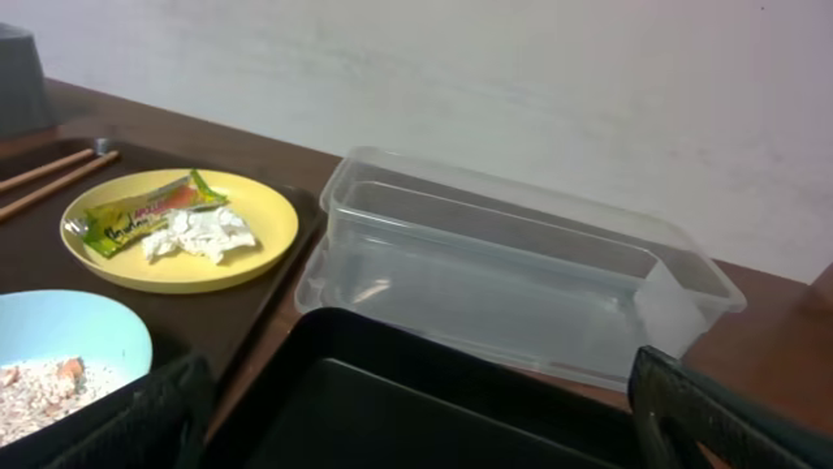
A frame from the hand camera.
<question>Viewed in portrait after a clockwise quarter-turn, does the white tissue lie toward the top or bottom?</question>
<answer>top</answer>
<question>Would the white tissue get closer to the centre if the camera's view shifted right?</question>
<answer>no</answer>
